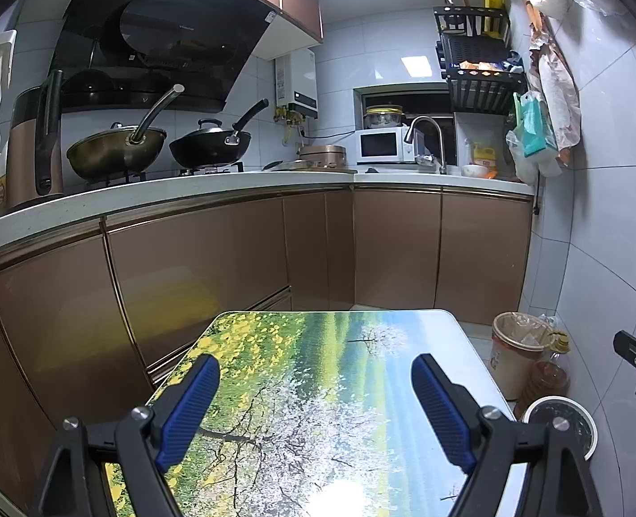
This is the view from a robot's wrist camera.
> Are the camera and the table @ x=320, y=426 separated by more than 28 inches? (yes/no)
No
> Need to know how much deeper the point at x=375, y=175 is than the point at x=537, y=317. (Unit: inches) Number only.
15.3
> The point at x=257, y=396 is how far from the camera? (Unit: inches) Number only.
15.1
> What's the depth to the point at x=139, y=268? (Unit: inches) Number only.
18.2
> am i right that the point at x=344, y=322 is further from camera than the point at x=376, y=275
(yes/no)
No
